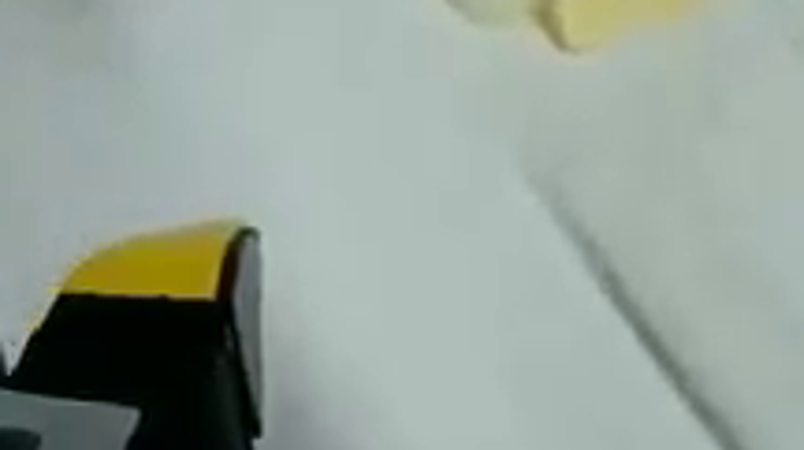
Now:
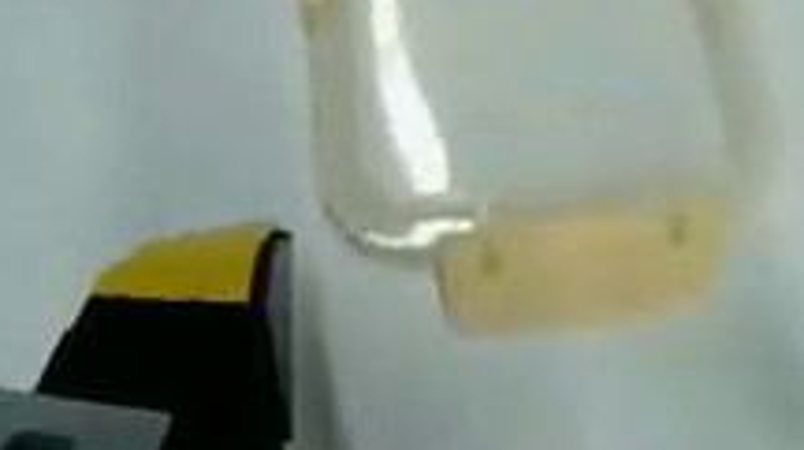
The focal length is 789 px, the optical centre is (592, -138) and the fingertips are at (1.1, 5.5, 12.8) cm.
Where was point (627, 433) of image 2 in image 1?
[693, 77]
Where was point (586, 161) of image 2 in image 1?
out of view
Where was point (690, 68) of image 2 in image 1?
out of view
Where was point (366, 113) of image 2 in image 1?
out of view
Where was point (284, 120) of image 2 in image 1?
out of view
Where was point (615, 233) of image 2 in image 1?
out of view
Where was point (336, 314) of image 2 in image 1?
[478, 60]
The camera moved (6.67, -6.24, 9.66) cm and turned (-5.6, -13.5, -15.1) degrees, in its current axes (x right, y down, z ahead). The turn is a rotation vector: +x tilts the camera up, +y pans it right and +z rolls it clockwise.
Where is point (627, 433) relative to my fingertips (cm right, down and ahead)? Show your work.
Match in image 1: (693, 77)
Lens distortion: too large to triangulate
Depth ~ 13.8 cm
Right of the camera ~ 0.8 cm
Down from the camera ~ 12.4 cm
From the fingertips = (right, down, depth) - fingertips = (0.8, 12.4, 13.8) - (1.1, 5.5, 12.8) = (-0.3, 6.9, 1.0) cm
Between the fingers? no
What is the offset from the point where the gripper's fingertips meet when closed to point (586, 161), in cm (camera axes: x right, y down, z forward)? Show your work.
Match in image 1: out of view, so can't triangulate
Depth ~ 17.7 cm
Right of the camera ~ -0.1 cm
Down from the camera ~ 7.1 cm
From the fingertips = (right, down, depth) - fingertips = (-0.1, 7.1, 17.7) - (1.1, 5.5, 12.8) = (-1.2, 1.6, 4.9) cm
Between the fingers? no
